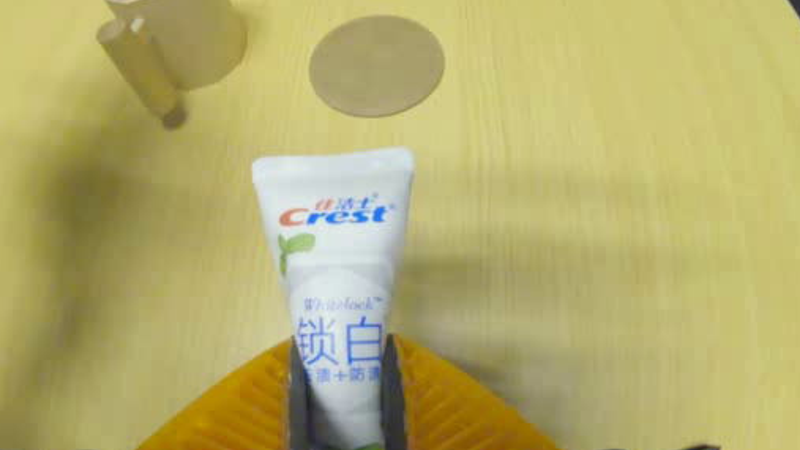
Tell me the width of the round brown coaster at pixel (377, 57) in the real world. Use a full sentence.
In reality, the round brown coaster at pixel (377, 57) is 94 millimeters wide.
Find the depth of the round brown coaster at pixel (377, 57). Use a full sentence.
By my estimate, the round brown coaster at pixel (377, 57) is 360 millimeters from the camera.
